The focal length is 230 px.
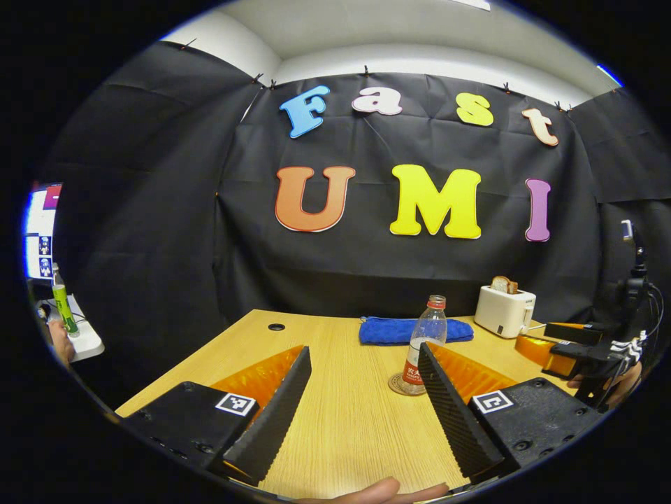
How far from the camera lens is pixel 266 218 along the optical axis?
0.80 metres

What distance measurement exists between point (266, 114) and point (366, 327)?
1.10 meters

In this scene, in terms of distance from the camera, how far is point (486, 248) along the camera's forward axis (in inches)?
26.14

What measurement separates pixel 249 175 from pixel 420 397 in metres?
0.95

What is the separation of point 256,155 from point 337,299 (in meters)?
0.73

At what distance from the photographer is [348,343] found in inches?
21.16

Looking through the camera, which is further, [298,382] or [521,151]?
[521,151]

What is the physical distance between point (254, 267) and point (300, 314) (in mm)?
266

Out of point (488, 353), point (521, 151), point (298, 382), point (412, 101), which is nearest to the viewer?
point (298, 382)

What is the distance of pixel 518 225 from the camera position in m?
0.62

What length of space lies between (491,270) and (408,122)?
74.5 cm

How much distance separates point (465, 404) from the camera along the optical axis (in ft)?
0.20

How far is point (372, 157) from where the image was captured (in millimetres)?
771

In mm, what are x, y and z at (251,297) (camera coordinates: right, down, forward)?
(-338, 198, 827)

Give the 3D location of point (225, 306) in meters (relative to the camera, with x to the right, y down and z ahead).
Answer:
(-0.452, 0.243, 0.802)

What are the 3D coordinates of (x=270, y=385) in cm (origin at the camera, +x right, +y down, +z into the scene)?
(-3.7, 7.7, 9.4)

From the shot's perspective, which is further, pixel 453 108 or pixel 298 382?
pixel 453 108

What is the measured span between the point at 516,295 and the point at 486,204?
0.40 m

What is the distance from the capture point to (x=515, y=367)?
312mm

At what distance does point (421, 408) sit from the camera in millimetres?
257

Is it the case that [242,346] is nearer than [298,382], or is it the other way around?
[298,382]

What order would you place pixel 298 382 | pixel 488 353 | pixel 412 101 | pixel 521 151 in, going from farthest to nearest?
1. pixel 412 101
2. pixel 521 151
3. pixel 488 353
4. pixel 298 382

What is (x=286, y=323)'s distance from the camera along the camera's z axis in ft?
2.17
